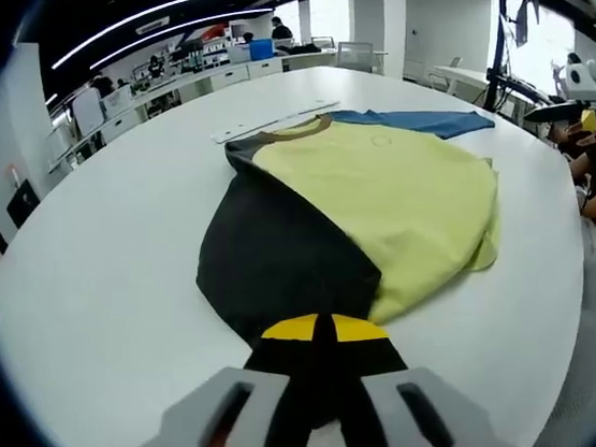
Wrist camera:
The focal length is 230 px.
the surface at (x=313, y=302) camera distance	14.0 cm
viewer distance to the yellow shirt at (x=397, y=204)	19.9 cm
